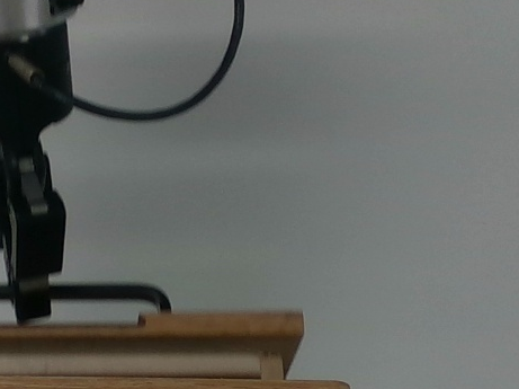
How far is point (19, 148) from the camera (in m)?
0.532
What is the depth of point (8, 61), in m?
0.524
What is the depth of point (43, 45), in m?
0.516
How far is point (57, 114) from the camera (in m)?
0.539
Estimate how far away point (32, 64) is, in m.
0.516
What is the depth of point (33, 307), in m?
0.596
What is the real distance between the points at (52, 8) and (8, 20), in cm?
2.5
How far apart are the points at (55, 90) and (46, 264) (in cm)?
9.7
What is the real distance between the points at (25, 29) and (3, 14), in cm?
2.2
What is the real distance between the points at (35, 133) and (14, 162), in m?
0.019
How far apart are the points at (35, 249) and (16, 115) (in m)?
0.073
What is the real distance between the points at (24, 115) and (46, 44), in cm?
3.8
